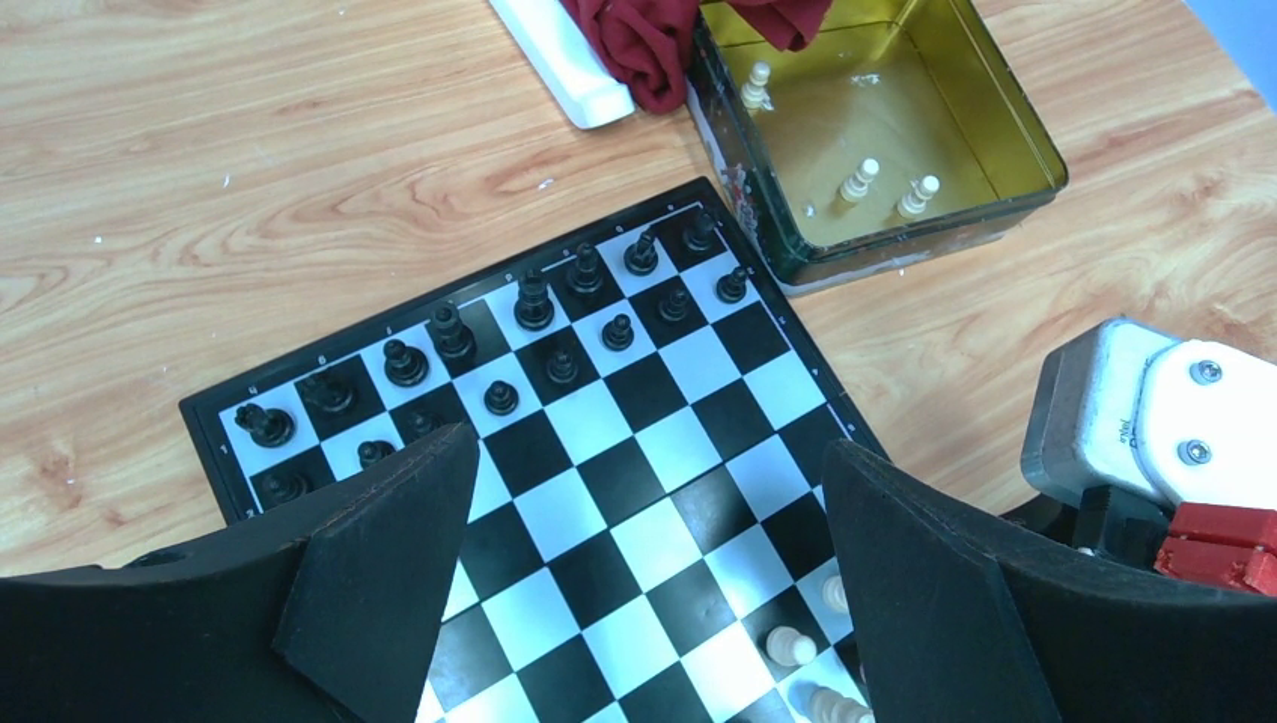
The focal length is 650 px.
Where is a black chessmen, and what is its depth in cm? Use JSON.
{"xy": [268, 422], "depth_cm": 27.3}
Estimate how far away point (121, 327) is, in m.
0.305
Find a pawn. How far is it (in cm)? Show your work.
Pixel: (791, 648)
Endpoints: (767, 635), (810, 660)
Apparent span = √((810 − 767)² + (660 − 635)²) = 50 px
True span ≈ 2.0 cm
Depth = focal length × true span ÷ apparent span = 650 × 2.0 ÷ 50 = 26.0 cm
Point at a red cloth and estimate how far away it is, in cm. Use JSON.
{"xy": [636, 30], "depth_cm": 33.5}
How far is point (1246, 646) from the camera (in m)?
0.046
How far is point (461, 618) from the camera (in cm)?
27.4
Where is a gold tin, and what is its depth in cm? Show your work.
Pixel: (898, 94)
Endpoints: (714, 161), (1010, 73)
Apparent span = √((1010 − 714)² + (161 − 73)²) = 309 px
True span ≈ 17.9 cm
Depth = focal length × true span ÷ apparent span = 650 × 17.9 ÷ 309 = 37.7 cm
